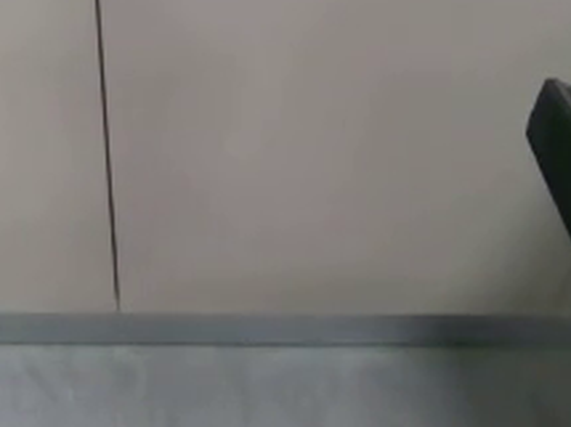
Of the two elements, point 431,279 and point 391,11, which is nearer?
point 391,11

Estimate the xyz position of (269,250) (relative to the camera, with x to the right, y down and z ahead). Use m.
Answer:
(-0.016, 0.029, 0.729)

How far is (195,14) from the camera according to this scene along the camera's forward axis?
22.24 inches

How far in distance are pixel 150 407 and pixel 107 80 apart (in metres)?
0.361

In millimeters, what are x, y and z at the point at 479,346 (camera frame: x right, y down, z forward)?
(186, 129, 906)

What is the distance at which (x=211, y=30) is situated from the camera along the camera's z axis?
0.575 m

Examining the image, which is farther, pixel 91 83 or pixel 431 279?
pixel 431 279

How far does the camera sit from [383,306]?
2.581 feet

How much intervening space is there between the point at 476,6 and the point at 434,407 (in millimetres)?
418

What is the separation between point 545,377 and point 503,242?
0.210 m

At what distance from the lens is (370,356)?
2.915ft

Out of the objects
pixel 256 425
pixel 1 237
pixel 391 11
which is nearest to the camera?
pixel 391 11

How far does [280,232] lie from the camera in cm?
71.5

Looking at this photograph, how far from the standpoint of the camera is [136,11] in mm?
558

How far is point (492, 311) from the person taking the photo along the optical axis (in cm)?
80.2

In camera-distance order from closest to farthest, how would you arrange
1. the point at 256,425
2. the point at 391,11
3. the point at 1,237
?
the point at 391,11, the point at 1,237, the point at 256,425

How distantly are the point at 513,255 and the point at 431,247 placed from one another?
7.0cm

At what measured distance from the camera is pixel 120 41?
1.881 feet

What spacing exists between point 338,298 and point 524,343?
0.234 metres

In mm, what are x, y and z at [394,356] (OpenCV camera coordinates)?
(102, 139, 891)

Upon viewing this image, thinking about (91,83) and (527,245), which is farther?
(527,245)

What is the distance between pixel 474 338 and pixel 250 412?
0.234 meters

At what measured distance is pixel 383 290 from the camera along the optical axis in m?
0.773
